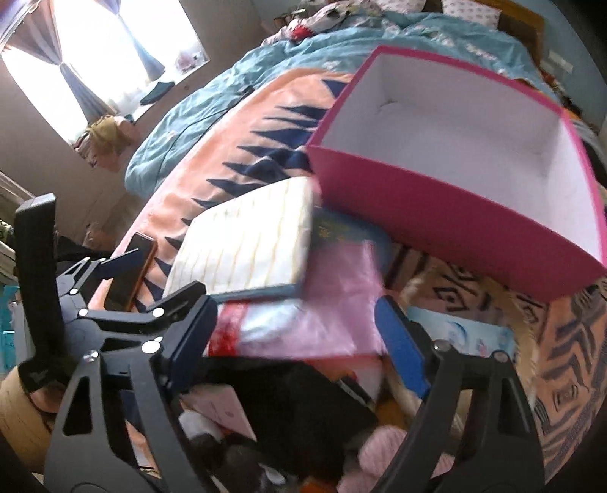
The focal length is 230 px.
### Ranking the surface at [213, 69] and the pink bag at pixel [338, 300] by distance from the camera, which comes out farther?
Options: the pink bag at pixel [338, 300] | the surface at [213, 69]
the surface at [213, 69]

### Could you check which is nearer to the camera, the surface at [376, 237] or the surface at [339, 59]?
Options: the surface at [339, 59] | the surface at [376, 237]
the surface at [376, 237]

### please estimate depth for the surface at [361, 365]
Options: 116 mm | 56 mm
116 mm

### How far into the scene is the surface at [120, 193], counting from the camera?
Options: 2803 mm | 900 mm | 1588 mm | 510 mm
1588 mm

